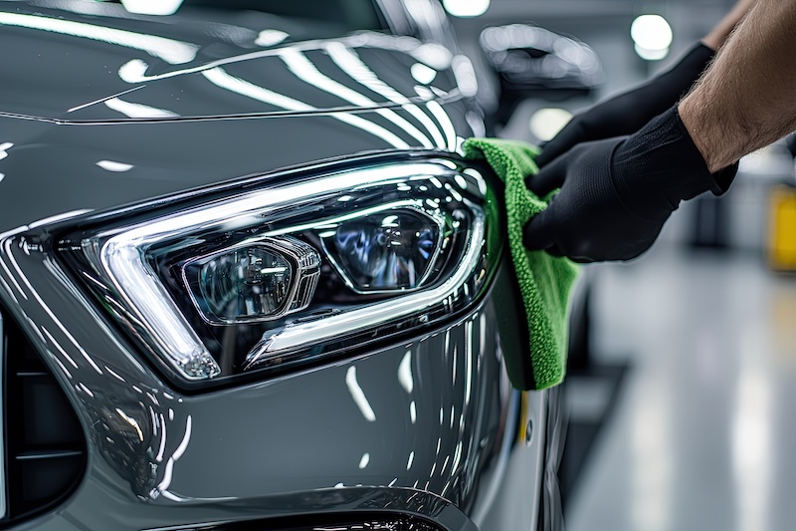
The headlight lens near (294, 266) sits 1.06 metres from the camera.
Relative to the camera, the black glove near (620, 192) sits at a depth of 1.21 metres.
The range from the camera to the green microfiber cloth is 1.20 metres.
